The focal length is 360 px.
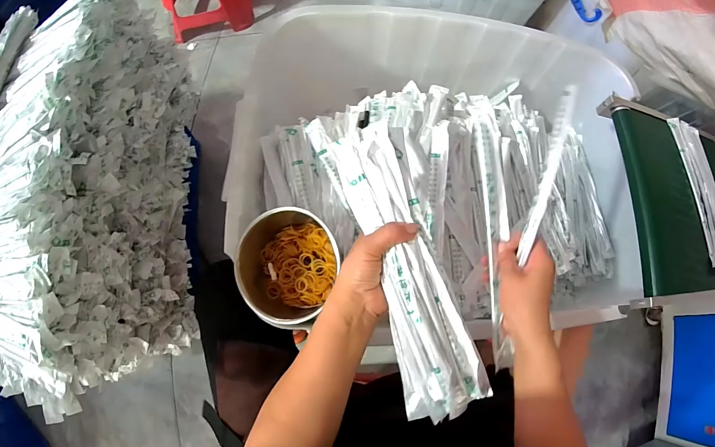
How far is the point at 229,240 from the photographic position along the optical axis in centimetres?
42.4

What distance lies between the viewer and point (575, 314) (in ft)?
1.329

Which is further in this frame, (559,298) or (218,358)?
(559,298)

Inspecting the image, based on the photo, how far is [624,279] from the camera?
547 millimetres

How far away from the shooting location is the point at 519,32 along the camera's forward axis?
20.11 inches

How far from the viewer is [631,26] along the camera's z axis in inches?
21.40

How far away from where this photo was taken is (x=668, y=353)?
2.088ft

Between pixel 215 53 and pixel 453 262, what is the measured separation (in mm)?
998

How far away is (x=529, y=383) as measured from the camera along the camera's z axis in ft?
0.925

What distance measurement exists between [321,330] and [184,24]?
112.3 centimetres

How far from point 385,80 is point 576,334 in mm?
598

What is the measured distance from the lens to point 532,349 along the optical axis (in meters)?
0.284

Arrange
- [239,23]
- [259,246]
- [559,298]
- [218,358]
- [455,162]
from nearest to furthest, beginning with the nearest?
1. [218,358]
2. [259,246]
3. [455,162]
4. [559,298]
5. [239,23]

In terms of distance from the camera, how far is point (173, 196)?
589mm

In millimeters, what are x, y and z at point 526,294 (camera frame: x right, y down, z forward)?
(156, 66, 299)

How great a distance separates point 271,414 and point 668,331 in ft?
3.350

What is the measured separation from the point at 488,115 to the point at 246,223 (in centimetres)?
32.1

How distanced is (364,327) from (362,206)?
11.8cm

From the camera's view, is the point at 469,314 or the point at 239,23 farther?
the point at 239,23

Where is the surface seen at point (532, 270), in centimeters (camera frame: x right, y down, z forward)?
(16.7, 4.4, 30.8)

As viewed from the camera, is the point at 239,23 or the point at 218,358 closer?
the point at 218,358

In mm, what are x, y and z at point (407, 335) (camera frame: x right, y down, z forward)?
(46, 106, 321)

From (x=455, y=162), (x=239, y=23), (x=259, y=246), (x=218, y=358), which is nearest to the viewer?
(x=218, y=358)
